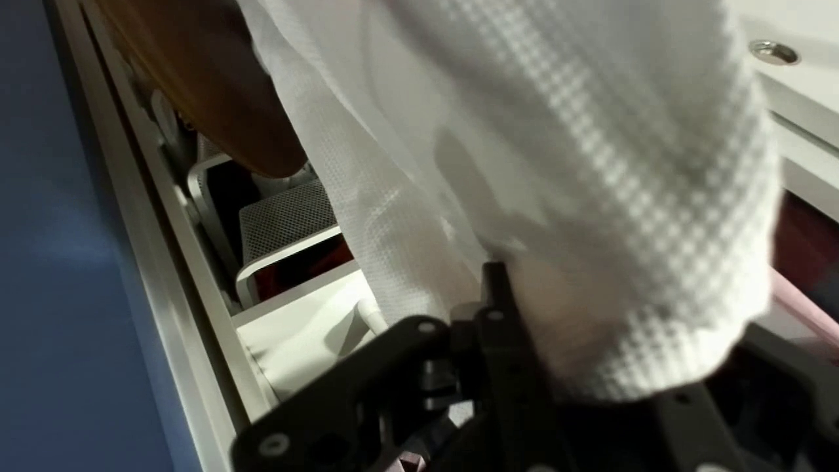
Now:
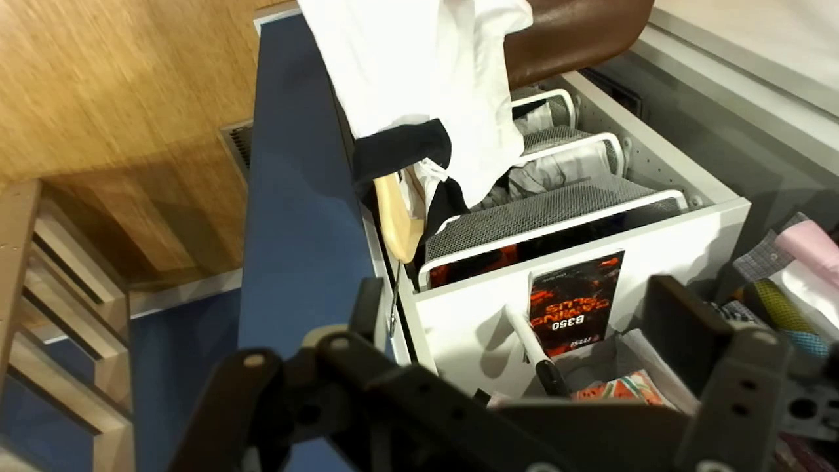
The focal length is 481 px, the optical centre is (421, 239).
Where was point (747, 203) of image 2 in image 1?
hidden
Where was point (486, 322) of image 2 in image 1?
[336, 327]
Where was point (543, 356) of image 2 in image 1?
hidden
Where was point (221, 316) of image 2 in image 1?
out of view
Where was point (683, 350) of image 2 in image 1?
on the gripper
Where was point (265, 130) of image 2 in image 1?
out of view
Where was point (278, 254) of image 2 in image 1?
out of view
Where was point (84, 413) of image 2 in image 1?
out of view
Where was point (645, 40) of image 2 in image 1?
out of view
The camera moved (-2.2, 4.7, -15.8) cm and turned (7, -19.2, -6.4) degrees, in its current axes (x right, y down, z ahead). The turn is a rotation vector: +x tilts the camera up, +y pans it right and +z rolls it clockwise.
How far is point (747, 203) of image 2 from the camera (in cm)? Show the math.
Match in image 1: hidden, so can't triangulate
Depth by eye: about 69.2 cm
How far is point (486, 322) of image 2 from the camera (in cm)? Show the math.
Match in image 1: (336, 327)
Lens distortion: small
Without the rotation = (336, 327) rotated by (-7, 19.2, 6.4) degrees = (486, 388)
Disparity in y = 388 - 322 = 66 px
Pixels from centre = 388 - 239 = 149 px
Depth = (focal length * move down - pixels from centre * move ahead) / disparity = (481 * 4.7 - 149 * (-15.8)) / 66 = (2260.7 - (-2354.2)) / 66 = 4614.9 / 66 = 69.9 cm
